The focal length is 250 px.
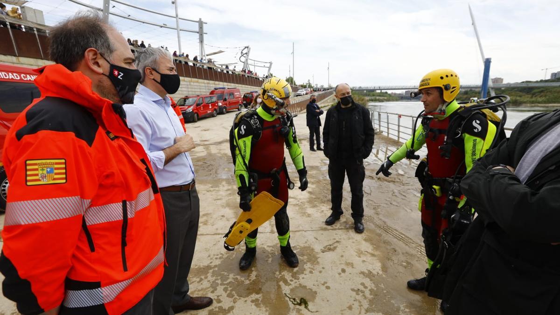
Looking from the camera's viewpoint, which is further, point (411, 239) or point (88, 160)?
point (411, 239)

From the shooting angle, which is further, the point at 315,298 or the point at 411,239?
the point at 411,239

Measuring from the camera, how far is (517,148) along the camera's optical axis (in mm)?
1256

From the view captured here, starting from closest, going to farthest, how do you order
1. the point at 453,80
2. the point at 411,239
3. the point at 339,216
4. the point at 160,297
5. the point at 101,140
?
1. the point at 101,140
2. the point at 160,297
3. the point at 453,80
4. the point at 411,239
5. the point at 339,216

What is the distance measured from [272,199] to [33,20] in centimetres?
1996

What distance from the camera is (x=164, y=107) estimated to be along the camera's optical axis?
6.75ft

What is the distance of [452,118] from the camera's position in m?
2.21

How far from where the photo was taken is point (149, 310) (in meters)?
1.36

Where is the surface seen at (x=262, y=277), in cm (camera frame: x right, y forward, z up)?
(-19, 276, -131)

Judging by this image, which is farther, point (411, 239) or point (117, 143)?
point (411, 239)

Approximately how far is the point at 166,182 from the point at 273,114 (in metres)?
1.36

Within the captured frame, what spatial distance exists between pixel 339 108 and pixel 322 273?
2344 millimetres

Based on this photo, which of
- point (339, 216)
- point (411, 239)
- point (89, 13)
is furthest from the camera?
point (339, 216)

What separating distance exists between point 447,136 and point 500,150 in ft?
3.03

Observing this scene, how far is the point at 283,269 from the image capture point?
2.90 metres

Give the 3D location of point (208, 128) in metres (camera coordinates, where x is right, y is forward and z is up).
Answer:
(-3.77, 13.32, 1.52)

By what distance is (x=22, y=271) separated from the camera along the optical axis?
877mm

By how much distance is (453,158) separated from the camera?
2.32 metres

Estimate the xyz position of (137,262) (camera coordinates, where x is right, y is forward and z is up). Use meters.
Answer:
(-0.67, 1.19, -0.49)

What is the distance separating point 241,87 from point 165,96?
4078cm

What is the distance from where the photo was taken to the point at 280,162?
293cm

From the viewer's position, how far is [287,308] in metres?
2.34

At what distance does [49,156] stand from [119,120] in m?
0.35
